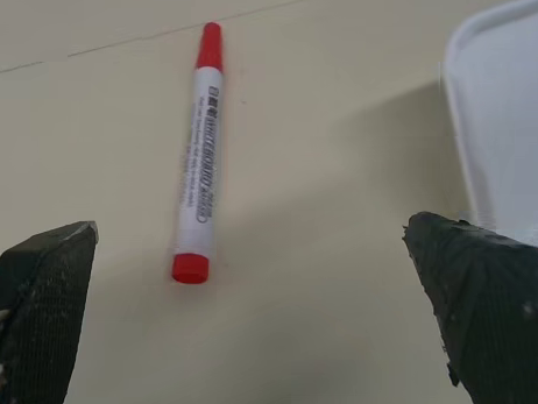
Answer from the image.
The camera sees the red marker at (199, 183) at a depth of 192 millimeters.
